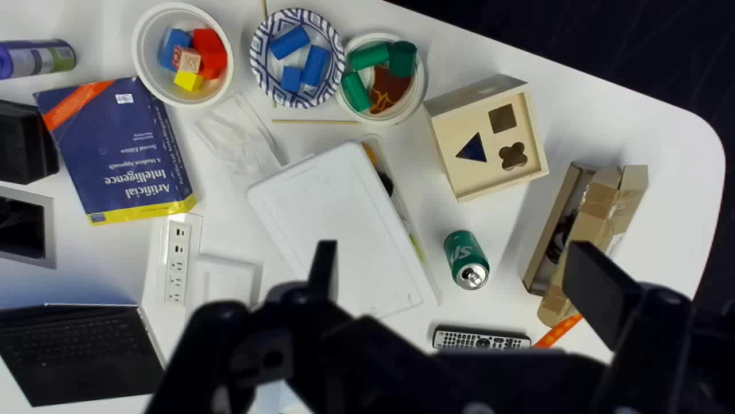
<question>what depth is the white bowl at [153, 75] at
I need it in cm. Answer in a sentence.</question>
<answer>The white bowl at [153, 75] sits 68 centimeters from the camera.</answer>
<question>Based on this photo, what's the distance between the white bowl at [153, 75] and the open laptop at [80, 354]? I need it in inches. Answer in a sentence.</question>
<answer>A straight line from the white bowl at [153, 75] to the open laptop at [80, 354] would be 26 inches long.</answer>
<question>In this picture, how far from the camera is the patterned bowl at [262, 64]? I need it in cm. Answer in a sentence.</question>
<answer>The camera sees the patterned bowl at [262, 64] at a depth of 69 centimeters.</answer>
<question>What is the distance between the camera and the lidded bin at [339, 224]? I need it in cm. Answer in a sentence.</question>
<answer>The lidded bin at [339, 224] appears at a camera distance of 68 centimeters.</answer>
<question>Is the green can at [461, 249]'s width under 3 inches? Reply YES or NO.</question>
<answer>YES</answer>
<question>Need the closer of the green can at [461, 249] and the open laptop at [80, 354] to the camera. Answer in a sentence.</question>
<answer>Comparing the green can at [461, 249] and the open laptop at [80, 354], the smaller distance from the camera belongs to the green can.</answer>
